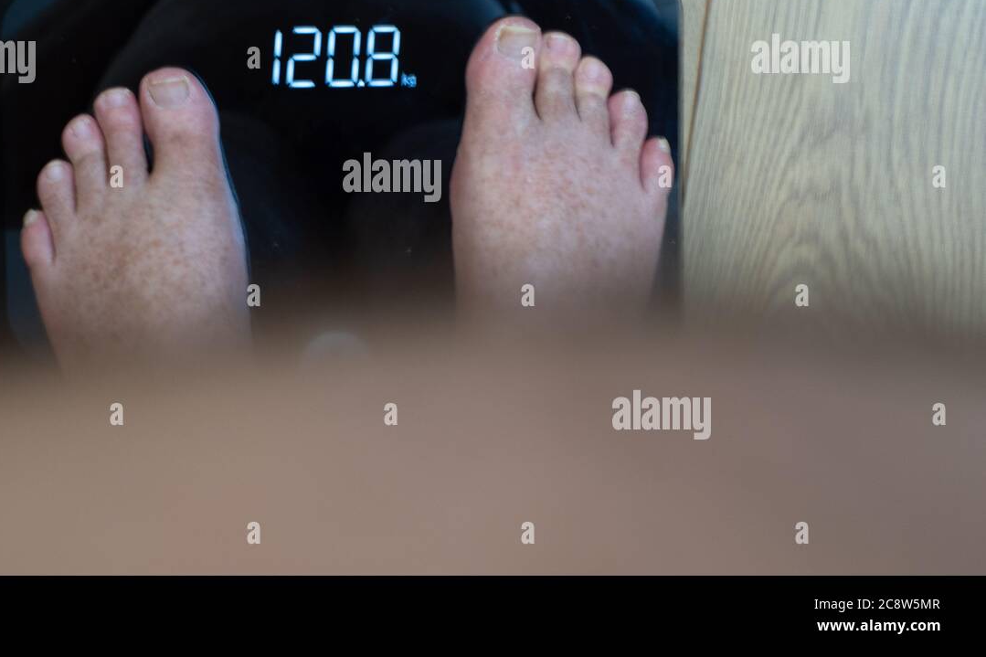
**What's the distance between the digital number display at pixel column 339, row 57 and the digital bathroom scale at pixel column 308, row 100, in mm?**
It's about 23mm.

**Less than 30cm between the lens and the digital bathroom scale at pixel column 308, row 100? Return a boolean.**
False

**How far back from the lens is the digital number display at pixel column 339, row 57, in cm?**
I'd estimate 58.7cm.

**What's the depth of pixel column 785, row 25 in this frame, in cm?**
Roughly 59.3cm.

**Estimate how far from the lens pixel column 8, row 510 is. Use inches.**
23.1in.

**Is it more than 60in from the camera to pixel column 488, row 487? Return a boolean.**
False

